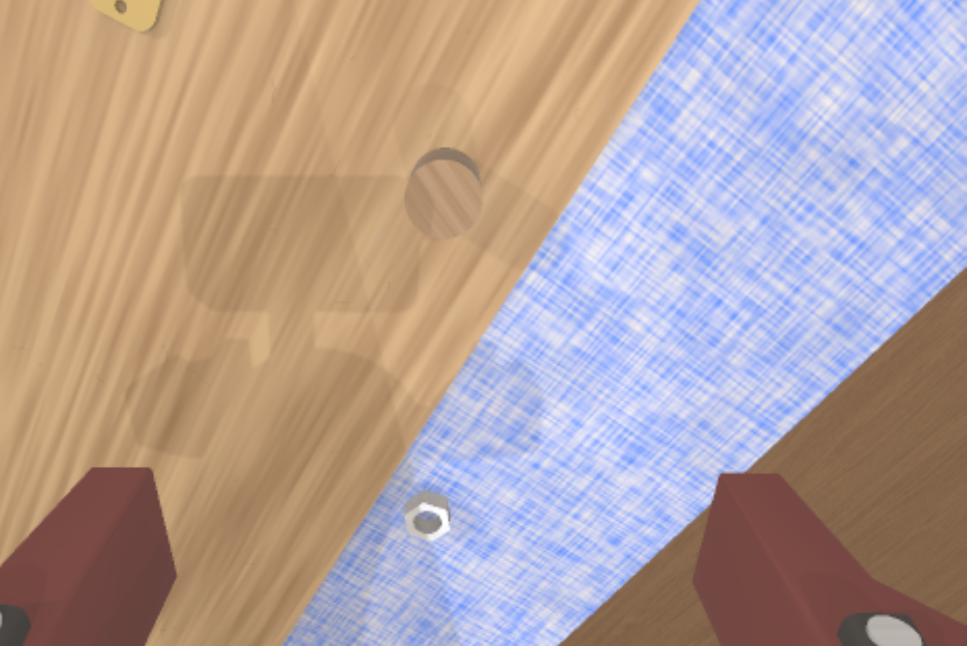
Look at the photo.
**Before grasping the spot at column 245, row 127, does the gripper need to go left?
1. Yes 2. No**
1.

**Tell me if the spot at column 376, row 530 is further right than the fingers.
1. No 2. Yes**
1.

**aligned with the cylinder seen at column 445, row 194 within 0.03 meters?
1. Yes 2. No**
1.

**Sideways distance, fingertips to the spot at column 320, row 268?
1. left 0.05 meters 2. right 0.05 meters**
1.

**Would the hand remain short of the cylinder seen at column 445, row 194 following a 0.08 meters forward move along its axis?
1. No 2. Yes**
2.

